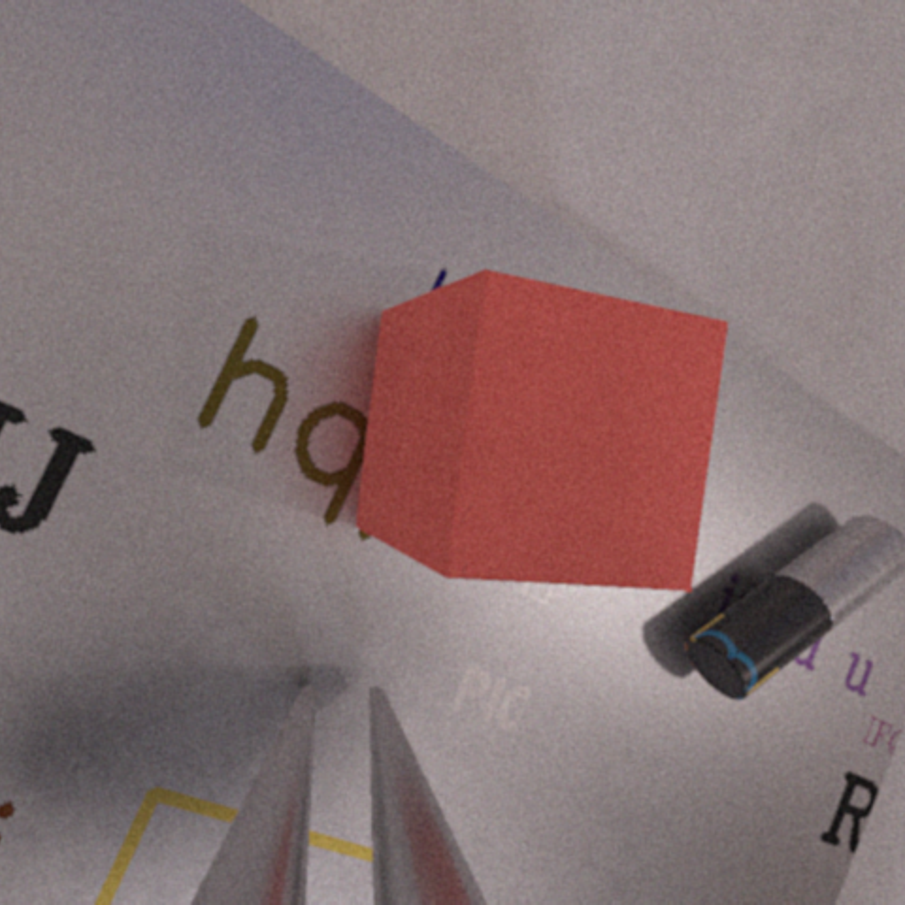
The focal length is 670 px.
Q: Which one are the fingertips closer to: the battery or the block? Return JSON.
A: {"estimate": "block"}
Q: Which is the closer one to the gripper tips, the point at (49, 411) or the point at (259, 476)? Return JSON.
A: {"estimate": "point at (259, 476)"}
